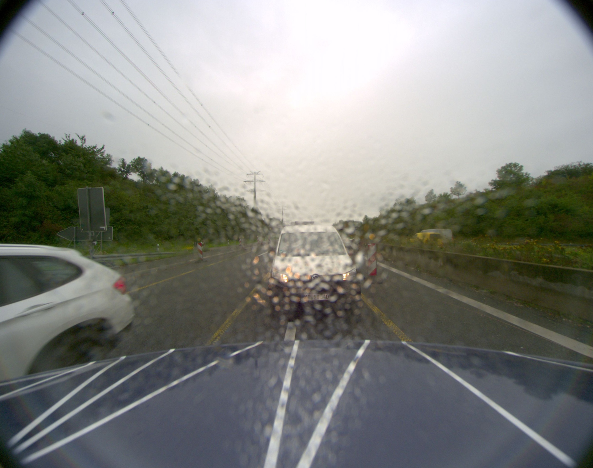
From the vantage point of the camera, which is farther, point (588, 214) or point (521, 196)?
point (521, 196)

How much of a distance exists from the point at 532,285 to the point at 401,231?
67103mm

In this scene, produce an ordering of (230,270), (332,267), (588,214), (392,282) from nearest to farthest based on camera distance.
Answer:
1. (332,267)
2. (392,282)
3. (230,270)
4. (588,214)

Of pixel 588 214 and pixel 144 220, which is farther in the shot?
pixel 588 214

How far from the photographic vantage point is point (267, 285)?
3.92 meters

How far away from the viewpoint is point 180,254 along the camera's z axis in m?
17.6

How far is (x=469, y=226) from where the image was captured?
43952mm

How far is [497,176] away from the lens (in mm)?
55902

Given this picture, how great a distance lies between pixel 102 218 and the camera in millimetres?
9464

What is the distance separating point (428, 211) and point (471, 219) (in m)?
15.1

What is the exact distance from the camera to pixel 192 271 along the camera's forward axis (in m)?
10.1

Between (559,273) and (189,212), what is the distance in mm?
40759

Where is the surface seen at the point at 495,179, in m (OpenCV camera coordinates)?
(52.75, -15.08, 55.58)

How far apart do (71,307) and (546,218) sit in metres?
57.7

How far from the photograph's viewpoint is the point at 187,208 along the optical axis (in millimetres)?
41004

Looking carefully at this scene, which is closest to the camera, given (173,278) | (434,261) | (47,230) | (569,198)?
(434,261)

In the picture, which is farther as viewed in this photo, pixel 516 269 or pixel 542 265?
pixel 516 269

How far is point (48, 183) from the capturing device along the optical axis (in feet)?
82.8

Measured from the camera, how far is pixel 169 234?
30.7 m

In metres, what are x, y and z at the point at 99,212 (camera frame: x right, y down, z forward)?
(-9.02, -1.10, 9.49)

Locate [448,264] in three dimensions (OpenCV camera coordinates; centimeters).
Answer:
(486, 90, 669)

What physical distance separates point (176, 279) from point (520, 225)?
55195 mm

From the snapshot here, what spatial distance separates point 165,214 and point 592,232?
67838mm
